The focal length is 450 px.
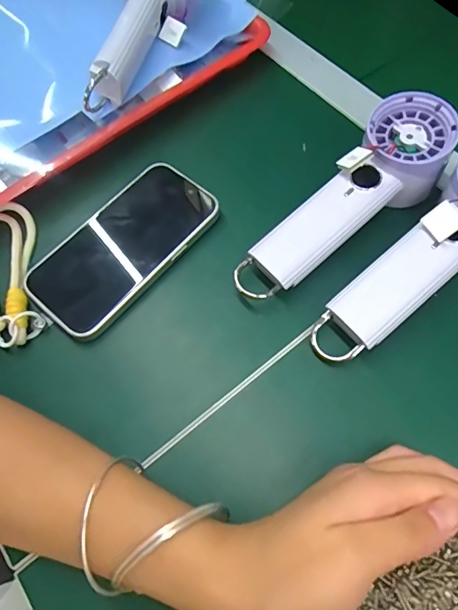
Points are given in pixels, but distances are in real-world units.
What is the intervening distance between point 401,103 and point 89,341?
0.28 metres

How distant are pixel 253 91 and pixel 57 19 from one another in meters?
0.23

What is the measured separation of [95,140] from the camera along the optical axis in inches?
14.05

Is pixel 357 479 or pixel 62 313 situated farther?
pixel 62 313

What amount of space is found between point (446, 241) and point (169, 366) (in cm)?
20.5

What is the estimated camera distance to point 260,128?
1.272 feet

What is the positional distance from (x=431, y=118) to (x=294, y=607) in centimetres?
31.6

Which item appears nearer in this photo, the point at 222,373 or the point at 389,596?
the point at 389,596

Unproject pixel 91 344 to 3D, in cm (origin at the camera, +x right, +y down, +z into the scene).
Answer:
(-9.6, 2.7, 31.7)

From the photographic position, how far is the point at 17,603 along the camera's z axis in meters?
0.41

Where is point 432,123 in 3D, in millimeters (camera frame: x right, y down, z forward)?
(150, -134, 323)

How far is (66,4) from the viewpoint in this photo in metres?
0.46

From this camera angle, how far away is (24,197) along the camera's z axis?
34.8 centimetres

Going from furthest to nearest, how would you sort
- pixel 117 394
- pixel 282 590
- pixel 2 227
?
1. pixel 2 227
2. pixel 117 394
3. pixel 282 590

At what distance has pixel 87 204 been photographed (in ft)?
1.14

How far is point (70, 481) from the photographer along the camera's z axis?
9.11 inches

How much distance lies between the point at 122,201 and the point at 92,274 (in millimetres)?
68

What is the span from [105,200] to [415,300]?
239 millimetres

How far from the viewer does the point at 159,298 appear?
339mm

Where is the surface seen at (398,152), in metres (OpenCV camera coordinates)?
(0.122, -0.110, 0.317)

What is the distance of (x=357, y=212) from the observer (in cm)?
32.1

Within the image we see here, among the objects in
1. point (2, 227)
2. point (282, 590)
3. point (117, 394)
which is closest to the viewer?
point (282, 590)

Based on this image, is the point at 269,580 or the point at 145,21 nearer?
the point at 269,580
